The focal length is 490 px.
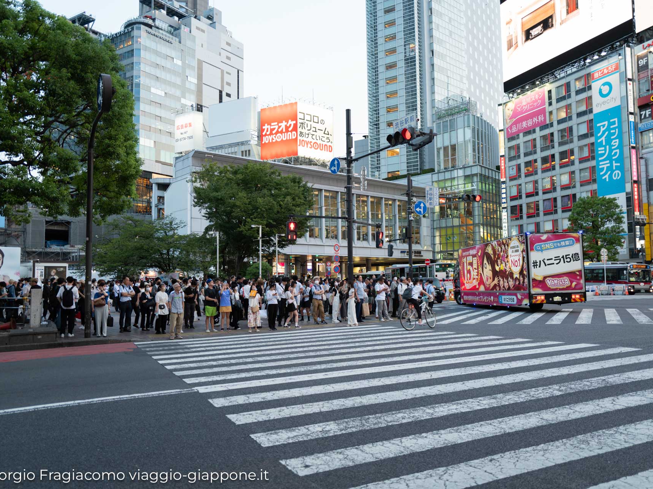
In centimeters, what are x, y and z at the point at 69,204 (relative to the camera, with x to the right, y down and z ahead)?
(-862, -133, 1659)

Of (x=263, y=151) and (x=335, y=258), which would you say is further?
(x=263, y=151)

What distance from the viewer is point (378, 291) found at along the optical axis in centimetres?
2082

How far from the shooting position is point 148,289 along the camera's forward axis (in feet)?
59.7

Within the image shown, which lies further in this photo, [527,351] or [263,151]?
[263,151]

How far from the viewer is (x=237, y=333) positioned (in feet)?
54.2

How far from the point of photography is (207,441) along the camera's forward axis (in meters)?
4.80

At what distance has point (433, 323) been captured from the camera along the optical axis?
660 inches

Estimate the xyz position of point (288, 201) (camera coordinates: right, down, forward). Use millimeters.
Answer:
(-2888, -3229, 36993)

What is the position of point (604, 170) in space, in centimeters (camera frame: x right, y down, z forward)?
(3268, -873, 5710)

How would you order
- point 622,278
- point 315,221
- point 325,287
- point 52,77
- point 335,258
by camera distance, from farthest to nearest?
point 315,221 → point 622,278 → point 335,258 → point 325,287 → point 52,77

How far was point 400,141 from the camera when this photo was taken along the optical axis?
1485cm

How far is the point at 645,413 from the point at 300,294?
47.9 ft

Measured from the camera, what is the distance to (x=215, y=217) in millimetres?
37716

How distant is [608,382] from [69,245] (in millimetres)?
63756

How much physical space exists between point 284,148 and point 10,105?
4978 cm

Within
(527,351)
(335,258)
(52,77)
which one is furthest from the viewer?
(335,258)

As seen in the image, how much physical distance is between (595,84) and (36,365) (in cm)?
6638

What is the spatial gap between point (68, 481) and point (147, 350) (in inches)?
347

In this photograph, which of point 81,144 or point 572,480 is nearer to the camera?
point 572,480

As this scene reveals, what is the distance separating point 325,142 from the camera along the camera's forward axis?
2569 inches

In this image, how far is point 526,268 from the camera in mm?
21553

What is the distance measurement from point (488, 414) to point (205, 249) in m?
36.6
